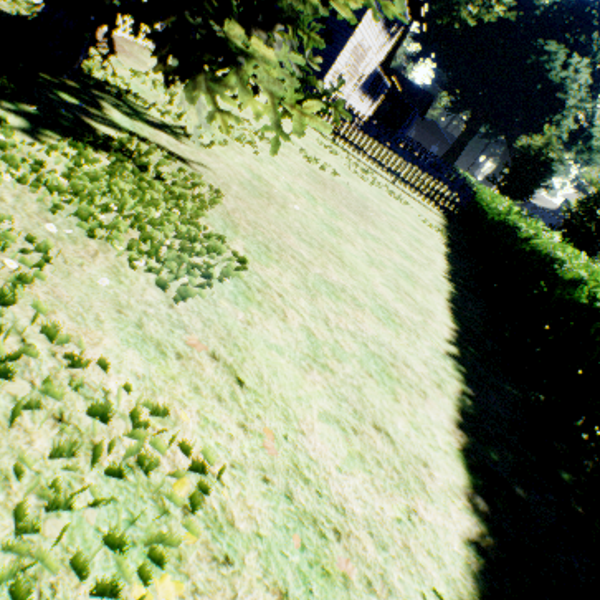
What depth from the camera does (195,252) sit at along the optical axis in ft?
15.0

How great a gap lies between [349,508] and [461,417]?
8.00ft

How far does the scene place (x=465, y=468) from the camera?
443cm

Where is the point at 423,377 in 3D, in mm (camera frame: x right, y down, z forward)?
(1256, 756, 5519)

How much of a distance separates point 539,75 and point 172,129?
54271 millimetres

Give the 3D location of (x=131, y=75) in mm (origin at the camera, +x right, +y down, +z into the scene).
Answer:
(-3045, -4066, 9080)

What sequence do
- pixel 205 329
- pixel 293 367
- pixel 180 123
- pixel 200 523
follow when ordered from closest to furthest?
pixel 200 523
pixel 205 329
pixel 293 367
pixel 180 123

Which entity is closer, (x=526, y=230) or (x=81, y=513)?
(x=81, y=513)

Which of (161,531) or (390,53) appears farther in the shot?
(390,53)

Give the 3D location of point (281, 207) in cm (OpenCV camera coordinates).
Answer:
(-27, -140, 774)

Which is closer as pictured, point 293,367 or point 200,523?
point 200,523

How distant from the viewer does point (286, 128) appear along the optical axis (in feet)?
52.6

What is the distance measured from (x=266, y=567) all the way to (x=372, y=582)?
2.09 feet

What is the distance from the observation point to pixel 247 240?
226 inches

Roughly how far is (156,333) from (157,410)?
714 mm

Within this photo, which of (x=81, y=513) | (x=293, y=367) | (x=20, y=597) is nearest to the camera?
(x=20, y=597)

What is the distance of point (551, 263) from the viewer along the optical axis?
30.6ft

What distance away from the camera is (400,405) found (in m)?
4.66

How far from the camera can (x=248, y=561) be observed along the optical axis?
2480 millimetres

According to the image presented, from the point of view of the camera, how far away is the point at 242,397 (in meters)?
3.40

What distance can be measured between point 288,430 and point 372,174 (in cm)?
1706

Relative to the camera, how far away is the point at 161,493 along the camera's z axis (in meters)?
2.47

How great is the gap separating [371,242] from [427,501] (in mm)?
6169
